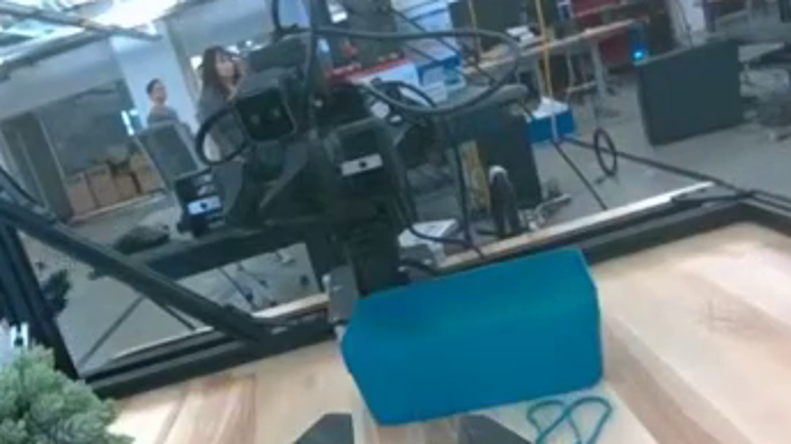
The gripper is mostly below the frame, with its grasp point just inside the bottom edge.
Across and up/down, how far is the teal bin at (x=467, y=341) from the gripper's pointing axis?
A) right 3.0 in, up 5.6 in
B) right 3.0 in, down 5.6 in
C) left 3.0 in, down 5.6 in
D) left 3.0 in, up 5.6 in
B
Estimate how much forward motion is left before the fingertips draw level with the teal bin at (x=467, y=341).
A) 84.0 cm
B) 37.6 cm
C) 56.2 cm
B
